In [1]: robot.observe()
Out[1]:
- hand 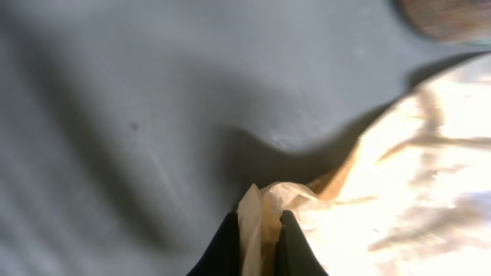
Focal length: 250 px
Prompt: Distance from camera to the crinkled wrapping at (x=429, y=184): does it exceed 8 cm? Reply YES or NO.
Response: YES

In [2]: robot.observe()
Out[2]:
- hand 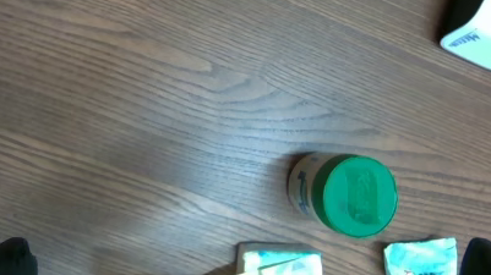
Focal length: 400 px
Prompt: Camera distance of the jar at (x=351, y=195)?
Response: about 31.7 cm

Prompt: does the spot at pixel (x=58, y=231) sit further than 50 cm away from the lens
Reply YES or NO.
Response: NO

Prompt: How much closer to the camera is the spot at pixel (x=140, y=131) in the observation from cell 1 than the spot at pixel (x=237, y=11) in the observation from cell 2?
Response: 28.7 cm

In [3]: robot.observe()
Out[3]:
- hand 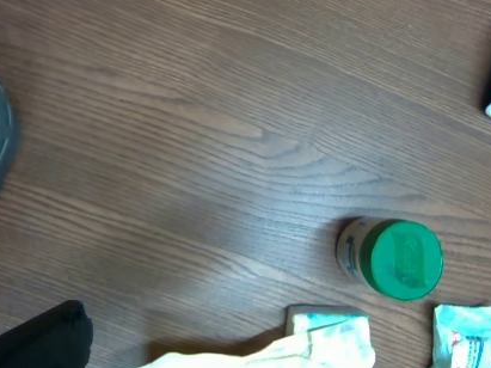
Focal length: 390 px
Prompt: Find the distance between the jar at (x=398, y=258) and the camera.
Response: about 30.1 cm

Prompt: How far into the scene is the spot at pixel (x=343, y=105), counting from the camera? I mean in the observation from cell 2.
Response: about 40.9 cm

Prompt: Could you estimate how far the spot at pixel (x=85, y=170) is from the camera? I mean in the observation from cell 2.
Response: about 35.2 cm

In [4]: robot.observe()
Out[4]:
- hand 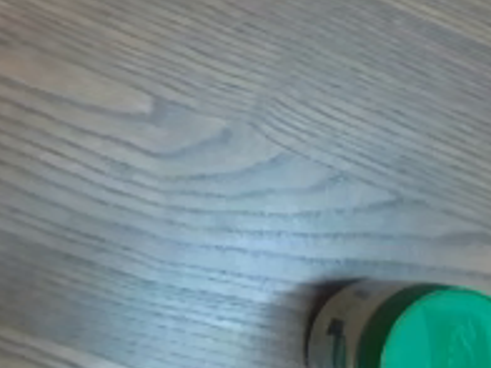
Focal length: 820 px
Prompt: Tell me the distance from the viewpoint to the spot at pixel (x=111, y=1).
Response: about 38.1 cm

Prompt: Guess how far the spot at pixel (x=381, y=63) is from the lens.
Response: about 41.4 cm

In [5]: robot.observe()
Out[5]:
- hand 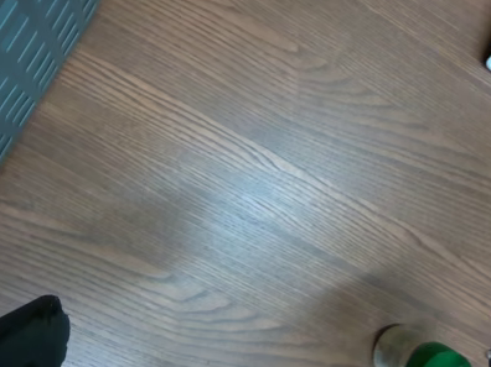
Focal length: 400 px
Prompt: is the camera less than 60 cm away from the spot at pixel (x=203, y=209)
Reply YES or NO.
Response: YES

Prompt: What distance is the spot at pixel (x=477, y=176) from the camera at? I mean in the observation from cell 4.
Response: about 42.2 cm

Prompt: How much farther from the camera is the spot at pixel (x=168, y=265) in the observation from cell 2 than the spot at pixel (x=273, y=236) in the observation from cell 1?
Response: 29.5 cm

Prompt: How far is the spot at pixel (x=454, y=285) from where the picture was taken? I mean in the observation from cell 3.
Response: about 39.4 cm

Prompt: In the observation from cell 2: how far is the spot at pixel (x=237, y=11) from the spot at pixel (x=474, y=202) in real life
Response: about 32.7 cm

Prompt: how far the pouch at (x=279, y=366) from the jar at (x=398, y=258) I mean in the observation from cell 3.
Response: about 14.3 cm

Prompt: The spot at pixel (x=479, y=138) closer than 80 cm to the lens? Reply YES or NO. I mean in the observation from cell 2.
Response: YES

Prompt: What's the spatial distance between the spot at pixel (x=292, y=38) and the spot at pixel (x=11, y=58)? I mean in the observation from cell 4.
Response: about 13.4 cm

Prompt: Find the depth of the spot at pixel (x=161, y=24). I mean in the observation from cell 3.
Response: about 37.9 cm

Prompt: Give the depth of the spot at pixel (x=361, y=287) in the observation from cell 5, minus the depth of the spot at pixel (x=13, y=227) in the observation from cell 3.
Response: 9.8 cm

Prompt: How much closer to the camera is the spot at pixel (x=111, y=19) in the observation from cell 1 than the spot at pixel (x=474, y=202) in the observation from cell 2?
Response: 35.5 cm

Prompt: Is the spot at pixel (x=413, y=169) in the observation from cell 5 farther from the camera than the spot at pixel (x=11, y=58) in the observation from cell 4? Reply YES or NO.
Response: YES

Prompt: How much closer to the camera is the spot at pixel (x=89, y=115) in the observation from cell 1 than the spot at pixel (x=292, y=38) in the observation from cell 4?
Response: 30.8 cm

